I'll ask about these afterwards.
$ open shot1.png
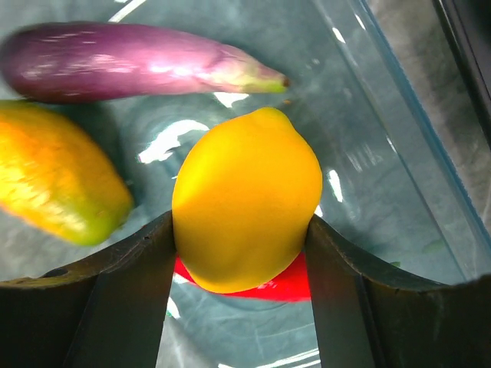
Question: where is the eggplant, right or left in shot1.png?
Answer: Left.

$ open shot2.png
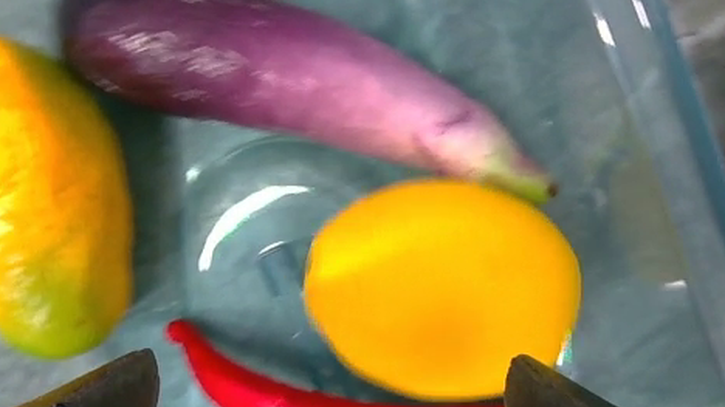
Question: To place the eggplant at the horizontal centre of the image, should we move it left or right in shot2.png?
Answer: Right.

